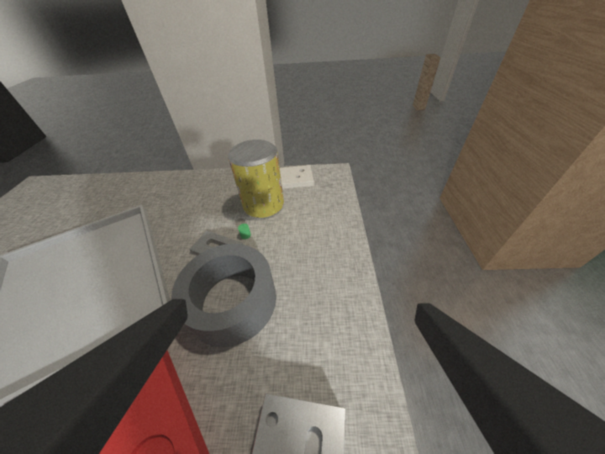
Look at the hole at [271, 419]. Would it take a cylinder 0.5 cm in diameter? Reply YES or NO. YES
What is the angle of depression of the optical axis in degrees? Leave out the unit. 46
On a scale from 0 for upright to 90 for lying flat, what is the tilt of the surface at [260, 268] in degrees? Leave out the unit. 90
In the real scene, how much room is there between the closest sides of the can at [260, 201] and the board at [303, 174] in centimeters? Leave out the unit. 1.0
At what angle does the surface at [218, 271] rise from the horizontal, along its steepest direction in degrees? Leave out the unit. 90
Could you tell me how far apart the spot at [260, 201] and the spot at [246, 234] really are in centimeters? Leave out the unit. 5.8
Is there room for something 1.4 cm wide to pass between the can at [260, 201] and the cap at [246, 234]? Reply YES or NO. YES
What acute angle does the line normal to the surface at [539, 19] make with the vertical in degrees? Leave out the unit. 90
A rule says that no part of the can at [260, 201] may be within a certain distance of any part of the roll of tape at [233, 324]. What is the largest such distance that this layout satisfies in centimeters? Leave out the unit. 9.3
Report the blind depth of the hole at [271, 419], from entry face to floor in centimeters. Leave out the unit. 1.0
